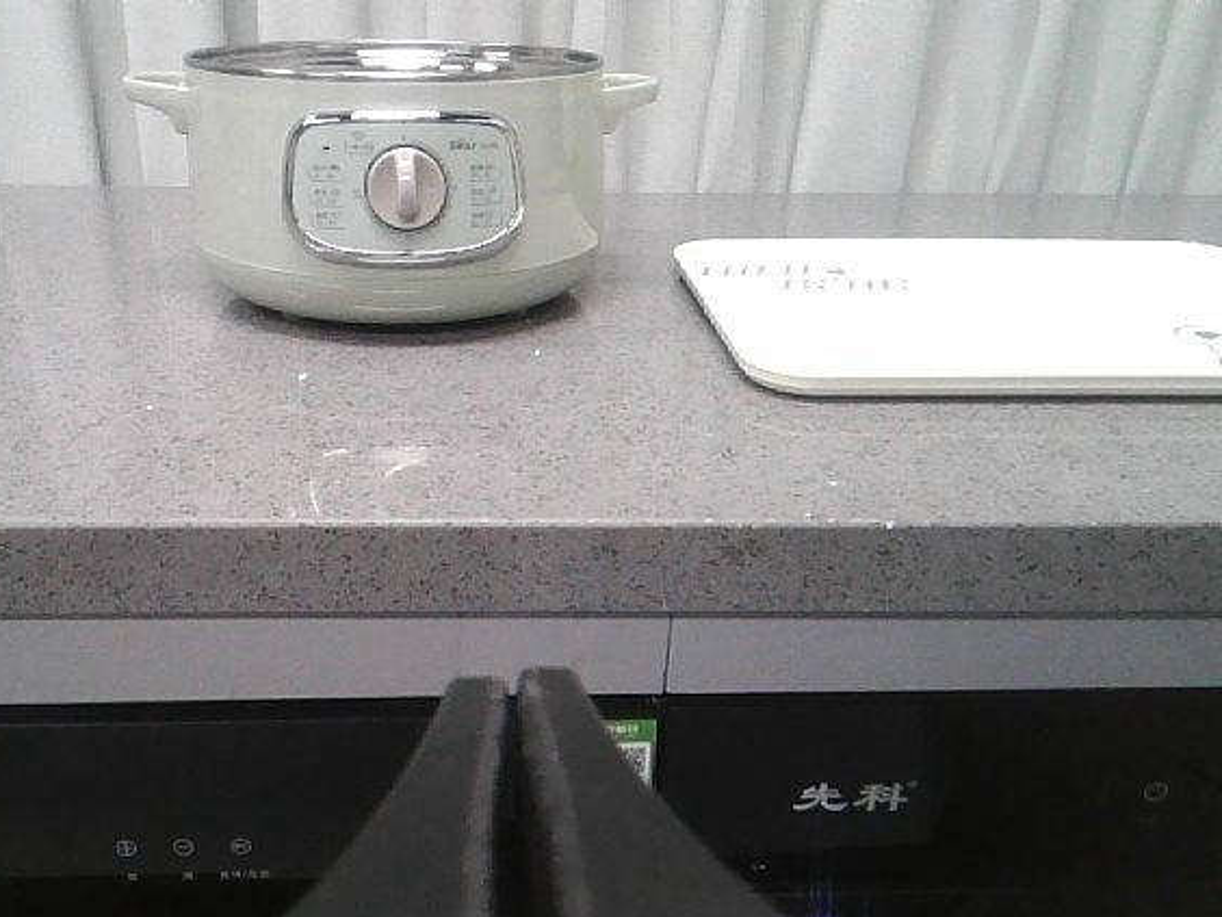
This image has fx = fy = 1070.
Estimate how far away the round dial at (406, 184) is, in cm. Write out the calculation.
True size ≈ 3.9 cm
Endpoints: (406, 146), (406, 228)
Size in pixels = 228 − 146 = 82 px
Depth = focal length × true size ÷ size in pixels = 1070 × 3.9 ÷ 82 = 50.9 cm
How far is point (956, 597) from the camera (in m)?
0.41
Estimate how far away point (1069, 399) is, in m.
0.52
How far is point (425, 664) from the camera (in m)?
0.43
